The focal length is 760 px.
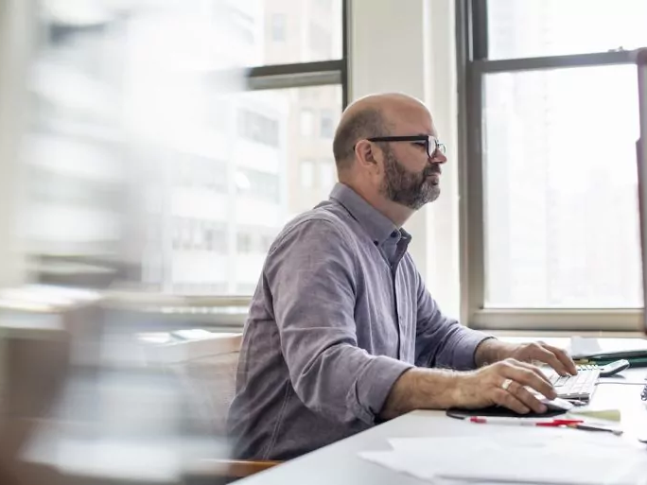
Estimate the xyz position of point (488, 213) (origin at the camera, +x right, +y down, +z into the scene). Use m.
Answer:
(0.57, -0.10, 2.63)

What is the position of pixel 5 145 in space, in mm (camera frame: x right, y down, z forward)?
(-593, -181, 1417)

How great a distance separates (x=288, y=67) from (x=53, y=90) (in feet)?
4.84

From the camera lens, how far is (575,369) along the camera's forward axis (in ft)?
4.78

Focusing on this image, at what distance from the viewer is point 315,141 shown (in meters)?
2.78

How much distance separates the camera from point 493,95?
2659 mm

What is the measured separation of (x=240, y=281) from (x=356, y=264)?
52.6 inches

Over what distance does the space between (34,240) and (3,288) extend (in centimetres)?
10

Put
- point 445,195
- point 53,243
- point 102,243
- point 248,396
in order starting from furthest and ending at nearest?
point 445,195 → point 248,396 → point 53,243 → point 102,243

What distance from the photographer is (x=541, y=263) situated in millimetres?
2594

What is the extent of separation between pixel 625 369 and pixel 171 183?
1.08 metres

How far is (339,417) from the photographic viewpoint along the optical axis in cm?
124

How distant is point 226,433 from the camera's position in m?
1.48

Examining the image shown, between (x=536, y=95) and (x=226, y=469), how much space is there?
1903 mm

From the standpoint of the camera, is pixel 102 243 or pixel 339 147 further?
pixel 339 147

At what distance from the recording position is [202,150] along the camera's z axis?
1.47 meters

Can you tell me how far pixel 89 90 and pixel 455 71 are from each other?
1.60 m

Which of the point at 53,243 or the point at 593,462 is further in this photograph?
the point at 53,243

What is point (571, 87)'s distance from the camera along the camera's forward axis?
259 centimetres

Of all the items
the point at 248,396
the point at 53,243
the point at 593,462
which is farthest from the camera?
the point at 248,396

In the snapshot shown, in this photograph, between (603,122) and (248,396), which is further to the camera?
(603,122)

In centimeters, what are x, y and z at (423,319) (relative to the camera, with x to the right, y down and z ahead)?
(25, 19, 190)

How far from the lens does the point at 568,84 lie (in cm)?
259
